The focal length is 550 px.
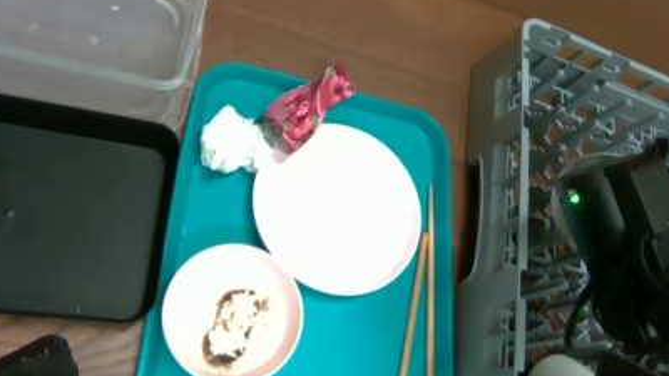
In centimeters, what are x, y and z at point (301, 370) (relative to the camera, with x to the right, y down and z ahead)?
(-3.1, 17.2, 51.6)

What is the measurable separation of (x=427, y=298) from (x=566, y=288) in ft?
0.51

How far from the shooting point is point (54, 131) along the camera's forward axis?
0.51 meters

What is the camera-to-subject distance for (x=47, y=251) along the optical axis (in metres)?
0.47

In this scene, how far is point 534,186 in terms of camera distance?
661 millimetres

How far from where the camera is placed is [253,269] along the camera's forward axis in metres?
0.50

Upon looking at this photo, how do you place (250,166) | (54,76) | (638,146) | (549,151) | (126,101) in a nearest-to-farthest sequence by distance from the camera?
(54,76)
(126,101)
(250,166)
(549,151)
(638,146)

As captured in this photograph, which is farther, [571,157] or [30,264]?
[571,157]

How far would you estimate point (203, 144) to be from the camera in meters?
0.54

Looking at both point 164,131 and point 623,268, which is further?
point 164,131

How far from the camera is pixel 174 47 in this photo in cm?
58.1

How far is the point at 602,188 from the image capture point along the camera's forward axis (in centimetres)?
35.3

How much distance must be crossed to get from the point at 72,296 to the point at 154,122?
169mm

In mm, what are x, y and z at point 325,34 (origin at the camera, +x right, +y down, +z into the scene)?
(-11, -190, 665)

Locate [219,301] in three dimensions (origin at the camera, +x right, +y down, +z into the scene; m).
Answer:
(-0.102, 0.101, 0.488)

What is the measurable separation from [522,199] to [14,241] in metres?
0.48

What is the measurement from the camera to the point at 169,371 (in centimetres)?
47.5

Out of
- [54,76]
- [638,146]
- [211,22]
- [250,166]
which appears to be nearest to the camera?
[54,76]

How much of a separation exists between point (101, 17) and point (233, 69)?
0.14 m

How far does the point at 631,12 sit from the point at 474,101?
300 millimetres

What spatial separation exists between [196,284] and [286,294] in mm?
82

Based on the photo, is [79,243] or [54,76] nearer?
[54,76]

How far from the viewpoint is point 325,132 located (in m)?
0.59
